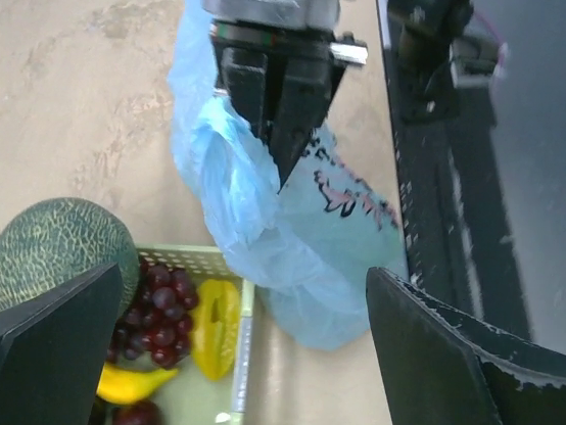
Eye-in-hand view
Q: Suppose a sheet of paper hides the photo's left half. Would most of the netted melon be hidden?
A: yes
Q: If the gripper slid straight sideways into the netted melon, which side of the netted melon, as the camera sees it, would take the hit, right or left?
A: right
